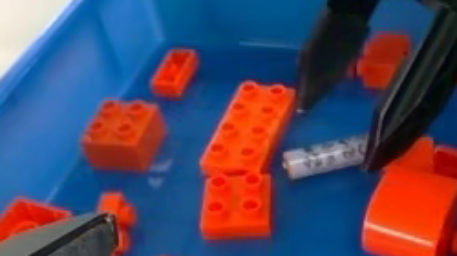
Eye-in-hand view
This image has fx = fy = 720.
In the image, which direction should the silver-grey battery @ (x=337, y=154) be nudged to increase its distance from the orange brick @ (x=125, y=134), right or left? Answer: Right.
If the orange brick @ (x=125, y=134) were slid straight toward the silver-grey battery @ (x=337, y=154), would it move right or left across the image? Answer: Right.
